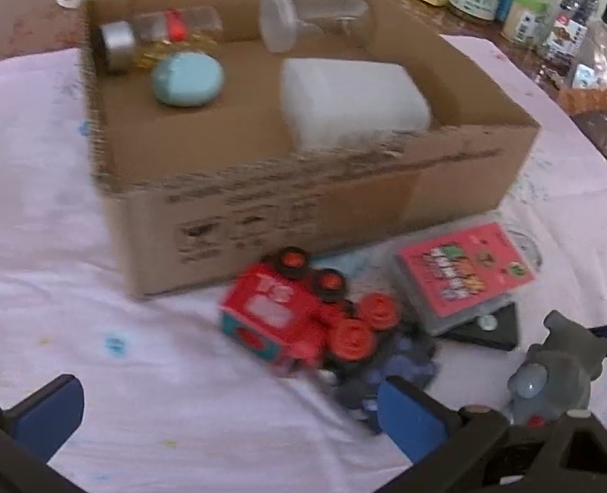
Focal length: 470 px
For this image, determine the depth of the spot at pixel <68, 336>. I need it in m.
0.204 meters

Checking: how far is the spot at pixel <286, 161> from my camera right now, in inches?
7.6 inches

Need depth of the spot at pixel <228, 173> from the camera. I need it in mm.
183 millimeters

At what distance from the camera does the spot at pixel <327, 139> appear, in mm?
270 millimeters

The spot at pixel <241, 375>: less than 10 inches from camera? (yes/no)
Yes

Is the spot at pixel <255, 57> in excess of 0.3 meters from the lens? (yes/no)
Yes

